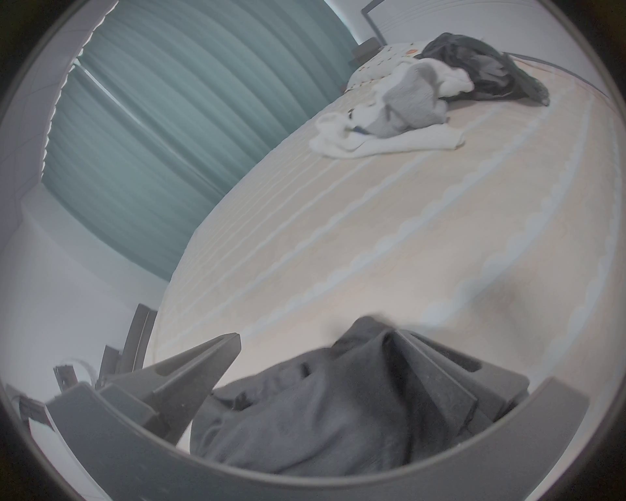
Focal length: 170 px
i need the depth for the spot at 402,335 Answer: approximately 3.2in
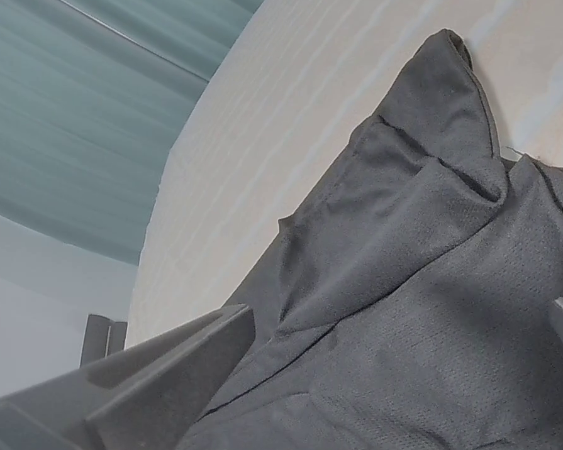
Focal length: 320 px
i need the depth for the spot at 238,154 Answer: approximately 20.4in
